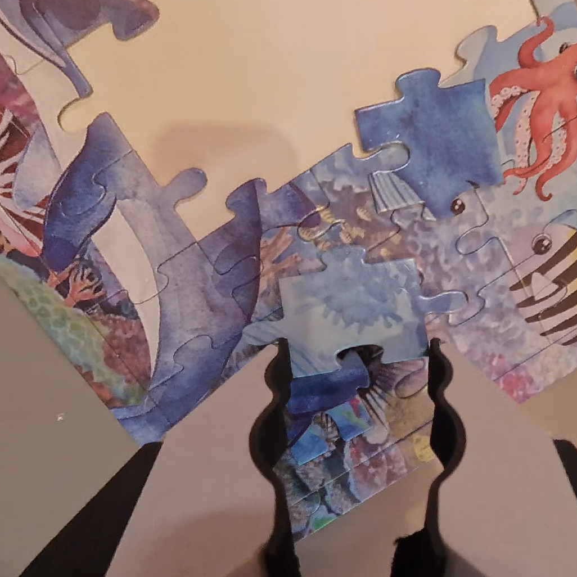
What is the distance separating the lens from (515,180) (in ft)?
0.547

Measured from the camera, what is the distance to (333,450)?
0.169m

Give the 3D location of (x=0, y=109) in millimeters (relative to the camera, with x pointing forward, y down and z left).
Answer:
(177, -51, 87)

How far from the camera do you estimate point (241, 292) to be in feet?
0.565

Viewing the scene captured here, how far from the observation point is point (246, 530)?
68mm

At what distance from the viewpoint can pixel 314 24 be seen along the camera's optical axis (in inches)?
6.77

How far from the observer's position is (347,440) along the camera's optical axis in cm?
16.9

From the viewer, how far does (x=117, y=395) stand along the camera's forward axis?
175mm

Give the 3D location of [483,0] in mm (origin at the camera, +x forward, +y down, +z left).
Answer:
(169, -93, -68)

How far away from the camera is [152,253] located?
0.174 metres

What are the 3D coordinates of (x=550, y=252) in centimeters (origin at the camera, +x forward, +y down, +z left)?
(16.5, -1.2, -10.1)

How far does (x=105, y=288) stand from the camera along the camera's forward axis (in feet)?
0.574
